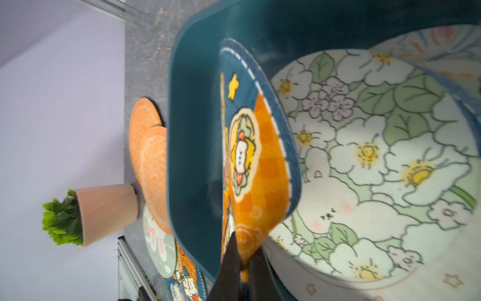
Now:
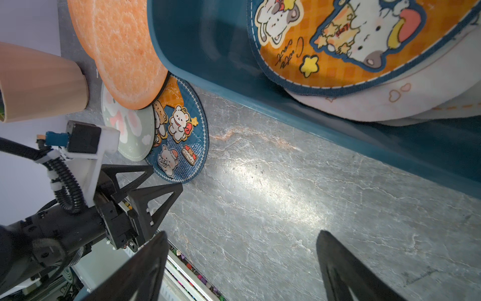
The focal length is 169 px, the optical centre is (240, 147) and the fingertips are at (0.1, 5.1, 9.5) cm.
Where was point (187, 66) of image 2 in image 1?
[191, 243]
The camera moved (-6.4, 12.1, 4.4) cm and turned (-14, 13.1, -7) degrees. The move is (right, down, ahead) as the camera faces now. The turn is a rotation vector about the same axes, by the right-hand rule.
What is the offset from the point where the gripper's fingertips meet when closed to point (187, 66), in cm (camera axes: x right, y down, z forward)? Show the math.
Same point in image 1: (191, 243)
Lens distortion: small, but non-square pixels can throw off triangulation
Depth by eye: about 16.2 cm
Right of the camera: about -5.1 cm
Down from the camera: about -7.3 cm
From the fingertips = (right, down, depth) - fingertips = (-5.1, -7.3, 16.2) - (0.1, 5.1, 9.5) = (-5.2, -12.4, 6.7) cm
Between the fingers? no
